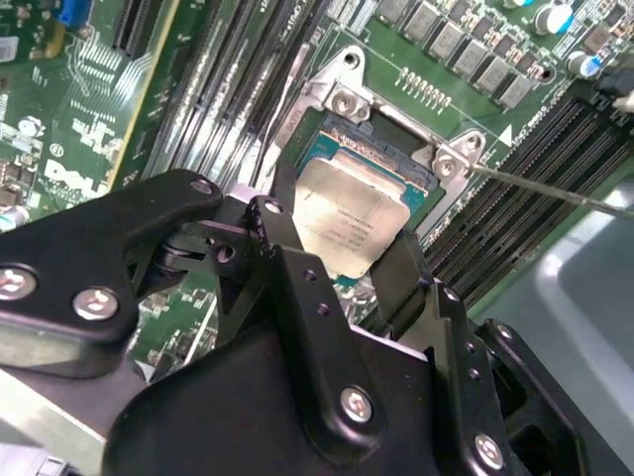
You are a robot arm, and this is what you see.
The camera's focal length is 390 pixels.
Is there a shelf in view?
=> No
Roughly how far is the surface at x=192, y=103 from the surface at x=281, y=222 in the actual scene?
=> About 67 millimetres
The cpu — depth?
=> About 146 millimetres
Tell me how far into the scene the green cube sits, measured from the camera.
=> I don't see any green cube in this image.
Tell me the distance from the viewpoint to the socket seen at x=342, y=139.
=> About 143 millimetres
